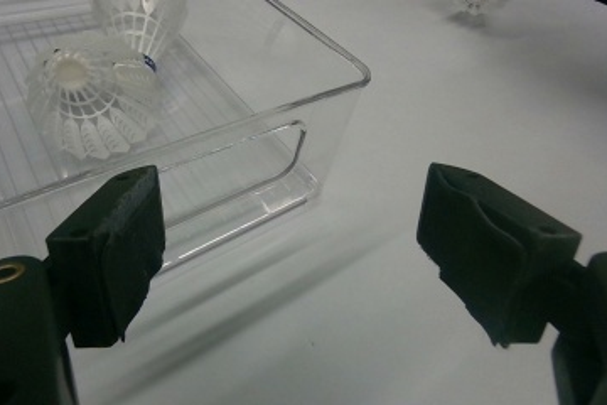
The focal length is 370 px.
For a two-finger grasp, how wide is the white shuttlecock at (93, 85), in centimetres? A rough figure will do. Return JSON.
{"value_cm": 7}
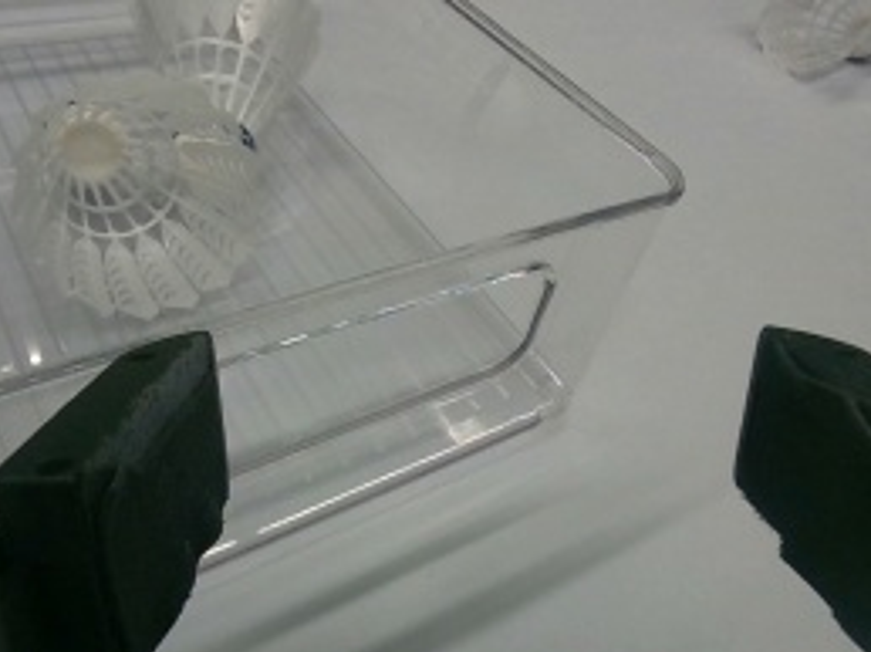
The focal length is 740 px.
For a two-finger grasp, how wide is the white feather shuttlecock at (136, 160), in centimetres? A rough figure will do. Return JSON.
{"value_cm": 7}
